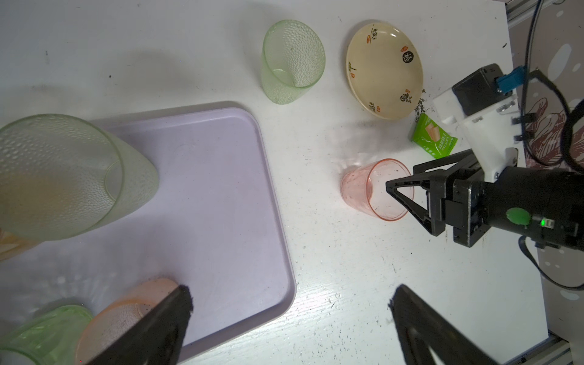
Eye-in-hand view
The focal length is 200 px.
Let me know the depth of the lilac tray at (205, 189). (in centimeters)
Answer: 26.7 centimeters
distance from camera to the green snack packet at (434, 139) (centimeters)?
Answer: 35.8 centimeters
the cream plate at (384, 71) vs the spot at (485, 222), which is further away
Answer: the cream plate at (384, 71)
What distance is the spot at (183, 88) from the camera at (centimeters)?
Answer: 26.8 centimeters
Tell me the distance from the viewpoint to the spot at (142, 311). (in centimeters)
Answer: 17.2 centimeters
